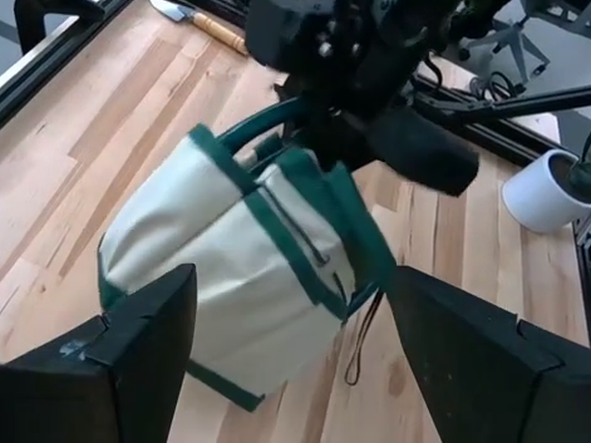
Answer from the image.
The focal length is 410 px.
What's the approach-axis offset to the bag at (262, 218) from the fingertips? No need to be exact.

That'd be 11 centimeters.

